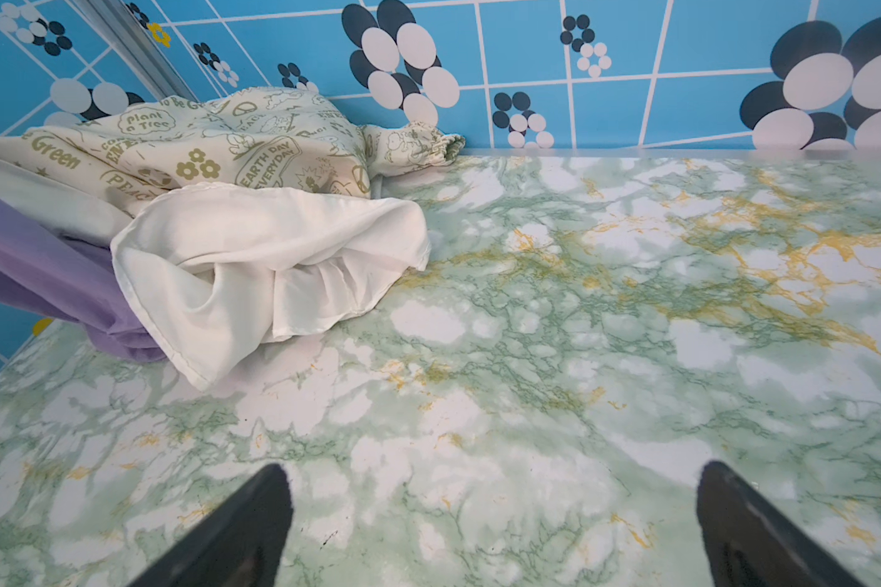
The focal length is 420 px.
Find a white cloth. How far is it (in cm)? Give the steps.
Position in the image: (242, 267)
Edge pixels: (241, 187), (311, 333)
Size in the image = √((311 - 241)² + (333 - 187)²) = 162 px
True size ≈ 14.1 cm
Depth = focal length · true size / size in the image = 420 · 14.1 / 162 = 36.6 cm
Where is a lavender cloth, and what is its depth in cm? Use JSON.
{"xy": [51, 267], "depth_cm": 32.9}
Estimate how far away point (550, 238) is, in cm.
44.1
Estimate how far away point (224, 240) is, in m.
0.385
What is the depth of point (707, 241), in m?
0.390
